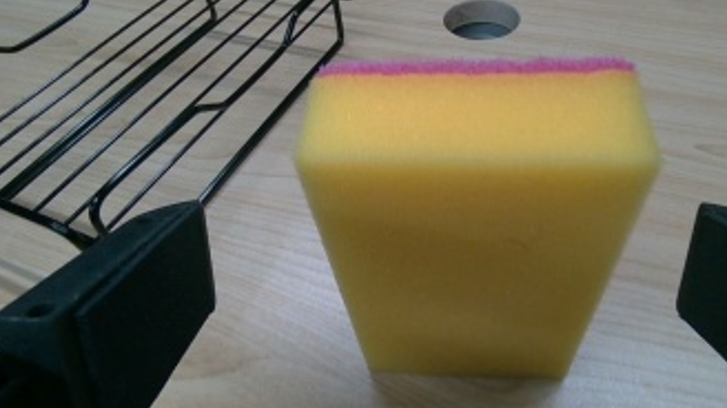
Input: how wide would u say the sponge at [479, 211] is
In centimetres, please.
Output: 6.7 centimetres
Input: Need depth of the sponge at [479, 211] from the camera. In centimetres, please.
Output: 9.9 centimetres
